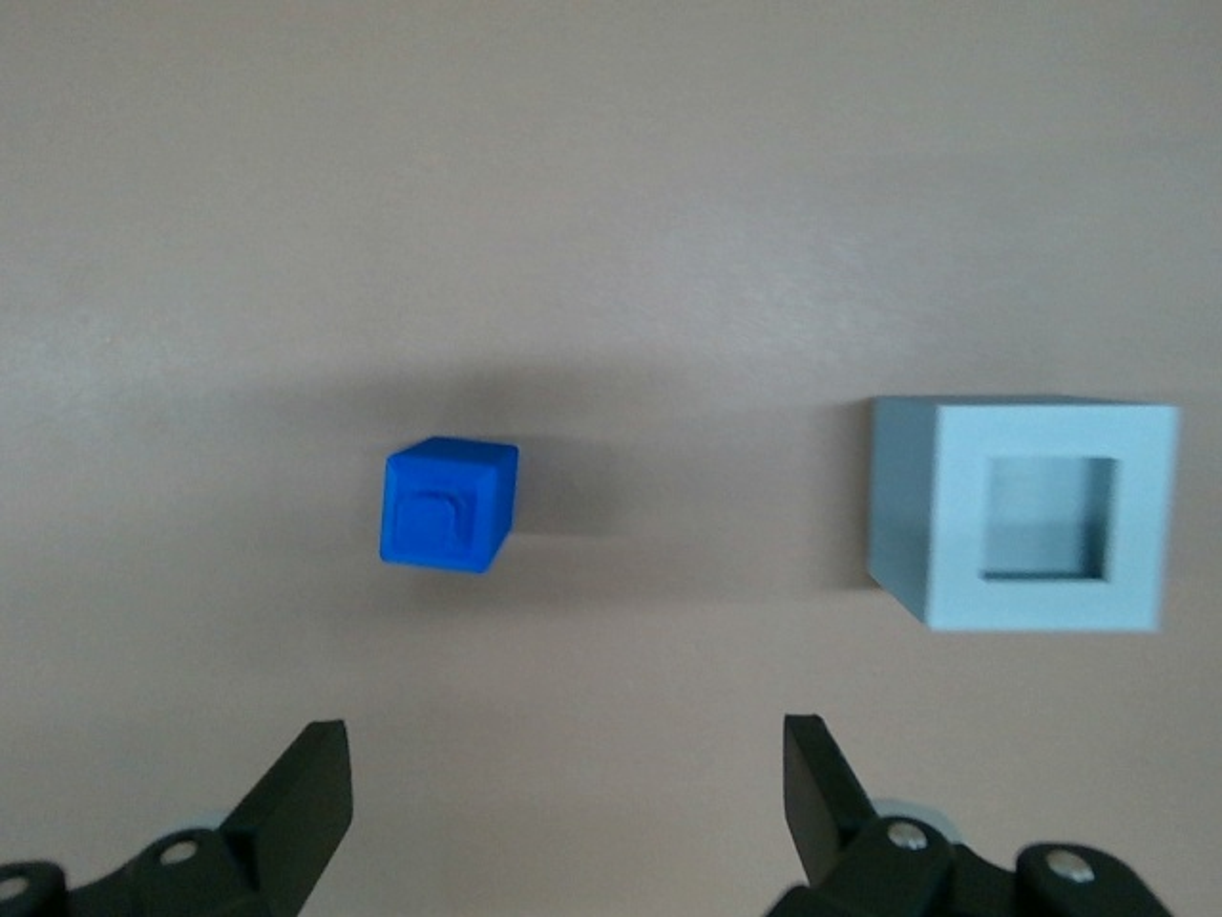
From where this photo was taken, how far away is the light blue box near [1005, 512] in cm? 30.1 centimetres from the camera.
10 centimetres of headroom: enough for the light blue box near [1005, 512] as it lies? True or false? True
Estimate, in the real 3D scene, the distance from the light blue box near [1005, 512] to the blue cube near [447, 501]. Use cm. About 22.8 centimetres.
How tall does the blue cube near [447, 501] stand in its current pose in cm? It stands 7.5 centimetres high.
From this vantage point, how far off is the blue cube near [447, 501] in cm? Close to 29.8 centimetres.
